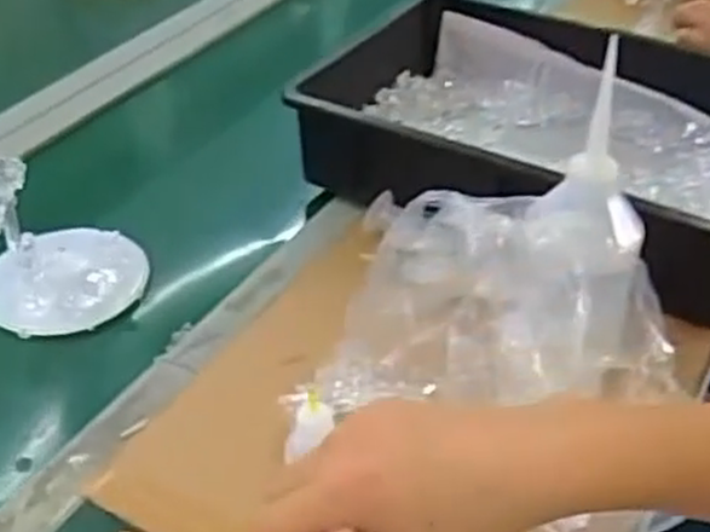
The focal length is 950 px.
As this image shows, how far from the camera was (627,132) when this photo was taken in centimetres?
86.7

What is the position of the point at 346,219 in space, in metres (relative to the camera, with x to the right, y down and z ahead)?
(-0.007, -0.040, 0.810)

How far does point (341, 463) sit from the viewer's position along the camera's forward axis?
0.370 m

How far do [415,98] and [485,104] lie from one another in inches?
2.75

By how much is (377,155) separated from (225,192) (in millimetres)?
272

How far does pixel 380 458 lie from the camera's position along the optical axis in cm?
36.8

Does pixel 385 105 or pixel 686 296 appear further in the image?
pixel 385 105

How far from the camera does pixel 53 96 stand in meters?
1.017

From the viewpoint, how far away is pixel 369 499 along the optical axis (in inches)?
14.34

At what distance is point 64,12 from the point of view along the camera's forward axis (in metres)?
1.370

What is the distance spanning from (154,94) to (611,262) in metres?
0.615

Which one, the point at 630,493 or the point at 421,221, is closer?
the point at 630,493

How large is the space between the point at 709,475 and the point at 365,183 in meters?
0.452

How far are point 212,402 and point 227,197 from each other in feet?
1.283

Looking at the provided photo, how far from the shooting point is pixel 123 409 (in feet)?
2.033

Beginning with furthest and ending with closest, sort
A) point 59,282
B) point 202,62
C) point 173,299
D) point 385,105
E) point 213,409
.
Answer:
point 202,62 > point 173,299 > point 385,105 > point 59,282 > point 213,409

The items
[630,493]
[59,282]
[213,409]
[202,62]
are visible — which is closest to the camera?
[630,493]

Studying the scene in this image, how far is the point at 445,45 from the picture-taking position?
3.153 ft

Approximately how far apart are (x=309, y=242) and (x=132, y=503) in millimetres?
282

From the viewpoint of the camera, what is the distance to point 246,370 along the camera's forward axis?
0.651m

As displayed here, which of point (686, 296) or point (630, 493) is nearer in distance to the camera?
point (630, 493)

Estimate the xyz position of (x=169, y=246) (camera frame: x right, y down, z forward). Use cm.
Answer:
(-19.2, -2.1, 97.8)

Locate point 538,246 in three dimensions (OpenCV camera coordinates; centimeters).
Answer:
(10.8, -1.2, 56.4)
